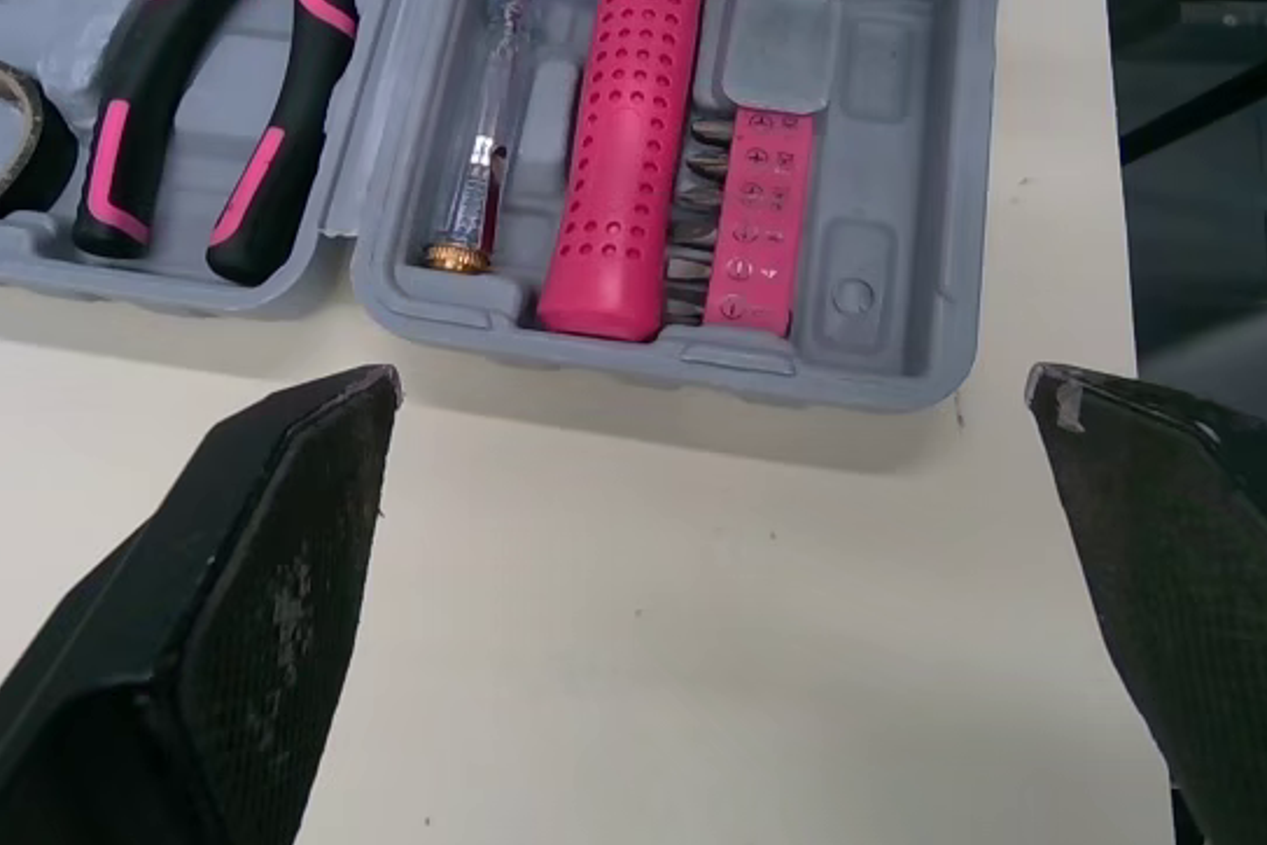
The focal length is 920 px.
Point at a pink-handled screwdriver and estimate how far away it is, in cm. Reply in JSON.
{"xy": [605, 274], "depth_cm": 17.1}
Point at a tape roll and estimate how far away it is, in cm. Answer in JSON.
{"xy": [36, 176], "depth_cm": 19.3}
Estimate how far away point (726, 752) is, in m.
0.17
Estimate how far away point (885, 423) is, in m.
0.18
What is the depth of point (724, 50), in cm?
18.8
